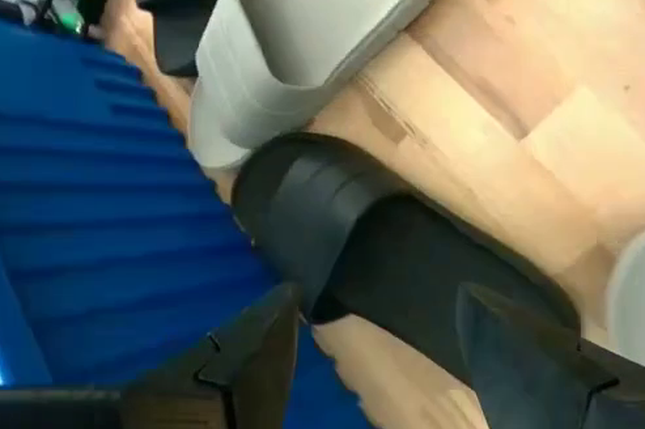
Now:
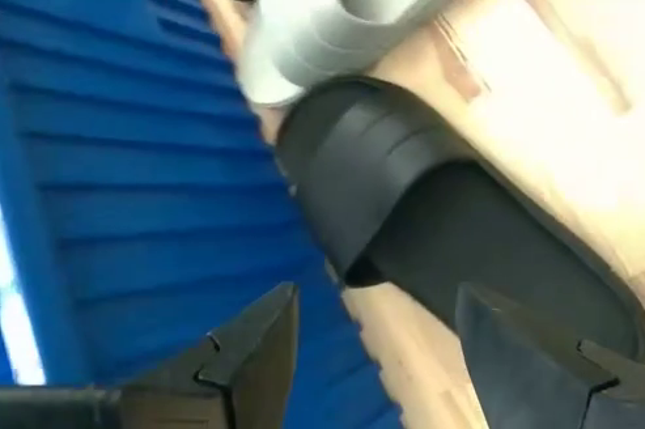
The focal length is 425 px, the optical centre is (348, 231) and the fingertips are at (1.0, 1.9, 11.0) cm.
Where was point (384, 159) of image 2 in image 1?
[331, 202]
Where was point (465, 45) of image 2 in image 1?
[386, 96]
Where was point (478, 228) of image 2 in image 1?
[422, 252]
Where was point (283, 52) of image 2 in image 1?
[227, 121]
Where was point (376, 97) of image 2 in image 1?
[316, 149]
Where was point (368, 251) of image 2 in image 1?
[329, 287]
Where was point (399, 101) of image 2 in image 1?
[337, 150]
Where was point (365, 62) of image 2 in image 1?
[302, 120]
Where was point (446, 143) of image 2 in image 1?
[384, 181]
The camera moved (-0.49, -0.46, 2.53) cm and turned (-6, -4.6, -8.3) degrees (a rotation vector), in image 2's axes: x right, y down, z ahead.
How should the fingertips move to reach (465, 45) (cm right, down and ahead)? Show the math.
In image 1: (386, 96)
Lens distortion: small
Corrected for the turn = (386, 96) rotated by (6, 4.6, 8.3) degrees = (446, 53)
Disparity in x = 446 - 465 = -19 px
Pixels from centre = 446 - 348 = 98 px
Depth = (focal length * move right - pixels from centre * move ahead) / disparity = (425 * (-0.49) - 98 * 2.53) / (-19) = (-208.25 - 247.94) / (-19) = -456.19 / (-19) = 24.0 cm
Right of the camera = (x - centre x) * depth / focal length = (465 - 348) * 24.0 / 425 = 6.6 cm
Down from the camera = (y - centre y) * depth / focal length = (45 - 231) * 24.0 / 425 = -10.5 cm
Offset = (right, down, depth) - fingertips = (6.6, -10.5, 24.0) - (1.0, 1.9, 11.0) = (5.6, -12.4, 13.0) cm
Would closing now pinch that exact spot? no
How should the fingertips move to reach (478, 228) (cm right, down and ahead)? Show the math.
In image 1: (422, 252)
Lens distortion: small
Corrected for the turn = (422, 252) rotated by (6, 4.6, 8.3) degrees = (457, 221)
Disparity in x = 457 - 478 = -21 px
Pixels from centre = 457 - 348 = 109 px
Depth = (focal length * move right - pixels from centre * move ahead) / disparity = (425 * (-0.49) - 109 * 2.53) / (-21) = (-208.25 - 275.77) / (-21) = -484.02 / (-21) = 23.0 cm
Right of the camera = (x - centre x) * depth / focal length = (478 - 348) * 23.0 / 425 = 7.0 cm
Down from the camera = (y - centre y) * depth / focal length = (228 - 231) * 23.0 / 425 = -0.2 cm
Offset = (right, down, depth) - fingertips = (7.0, -0.2, 23.0) - (1.0, 1.9, 11.0) = (6.0, -2.1, 12.0) cm
Would closing now pinch that exact spot? no
